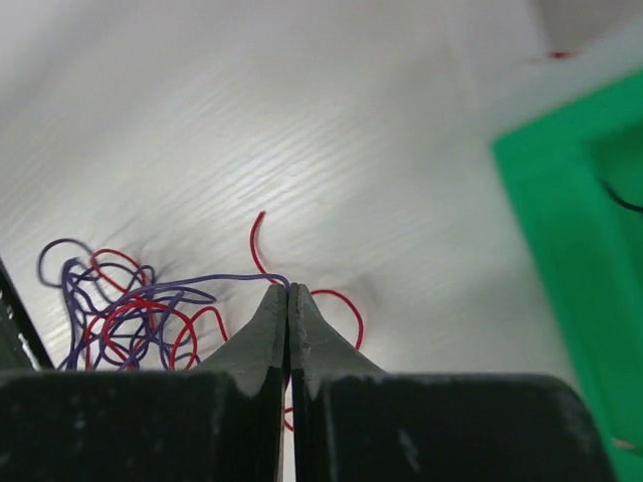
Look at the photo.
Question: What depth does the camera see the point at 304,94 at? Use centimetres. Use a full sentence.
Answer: The estimated depth of the point at 304,94 from the camera is 18.8 cm.

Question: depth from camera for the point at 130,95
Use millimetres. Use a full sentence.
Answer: The point at 130,95 appears at a camera distance of 210 mm.

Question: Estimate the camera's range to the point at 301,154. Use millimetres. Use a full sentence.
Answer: The point at 301,154 sits 191 mm from the camera.

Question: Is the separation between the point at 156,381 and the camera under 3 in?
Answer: Yes

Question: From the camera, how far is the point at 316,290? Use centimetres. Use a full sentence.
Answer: Looking through the camera, the point at 316,290 is about 19.5 cm away.

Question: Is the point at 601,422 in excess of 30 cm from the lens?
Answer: No

